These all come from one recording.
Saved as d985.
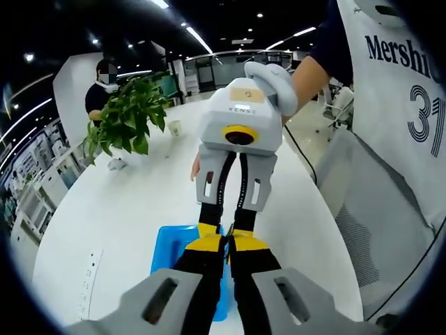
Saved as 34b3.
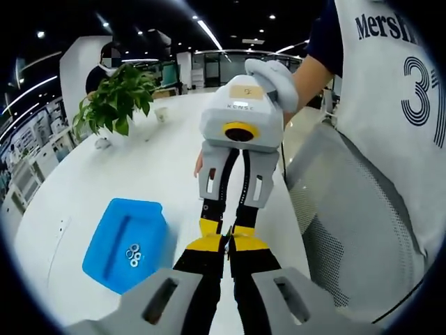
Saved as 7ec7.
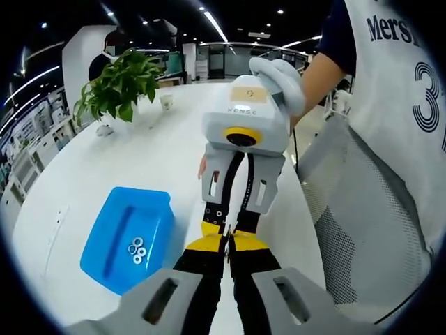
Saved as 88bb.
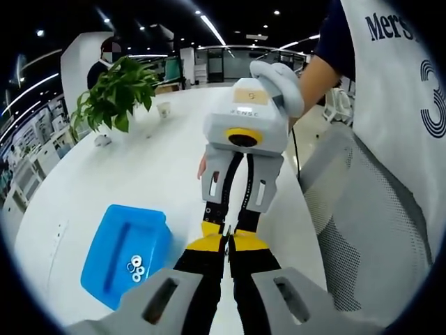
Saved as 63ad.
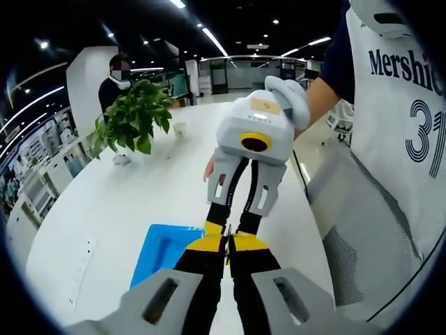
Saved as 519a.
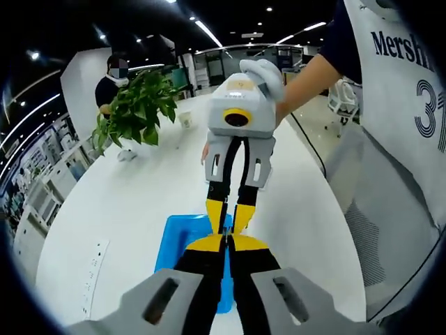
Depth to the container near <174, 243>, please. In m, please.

0.243 metres

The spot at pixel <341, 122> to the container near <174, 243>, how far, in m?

2.751 metres

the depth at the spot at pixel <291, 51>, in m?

3.890 metres

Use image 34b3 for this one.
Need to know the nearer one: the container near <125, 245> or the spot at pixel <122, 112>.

the container near <125, 245>

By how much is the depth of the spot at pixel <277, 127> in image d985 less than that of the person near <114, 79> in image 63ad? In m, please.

0.768 metres

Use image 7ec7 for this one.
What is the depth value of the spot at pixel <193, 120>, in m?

0.557 metres

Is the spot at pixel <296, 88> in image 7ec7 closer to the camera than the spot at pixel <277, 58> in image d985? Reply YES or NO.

YES

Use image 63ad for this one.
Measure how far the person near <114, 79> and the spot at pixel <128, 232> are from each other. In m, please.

1.356 metres

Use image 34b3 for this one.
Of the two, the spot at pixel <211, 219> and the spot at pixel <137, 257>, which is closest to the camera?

the spot at pixel <211, 219>

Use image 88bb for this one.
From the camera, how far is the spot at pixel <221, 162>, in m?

0.158 metres

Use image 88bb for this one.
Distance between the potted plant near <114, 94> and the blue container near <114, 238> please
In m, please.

0.385 metres

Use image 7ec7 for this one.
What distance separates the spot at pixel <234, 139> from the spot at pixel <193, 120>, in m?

0.500 metres

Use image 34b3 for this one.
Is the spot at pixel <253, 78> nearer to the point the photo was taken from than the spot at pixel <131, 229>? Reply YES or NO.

YES

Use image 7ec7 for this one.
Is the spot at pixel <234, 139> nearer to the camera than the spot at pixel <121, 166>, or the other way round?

the spot at pixel <234, 139>

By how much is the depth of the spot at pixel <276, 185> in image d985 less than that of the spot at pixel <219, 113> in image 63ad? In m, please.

0.759 metres

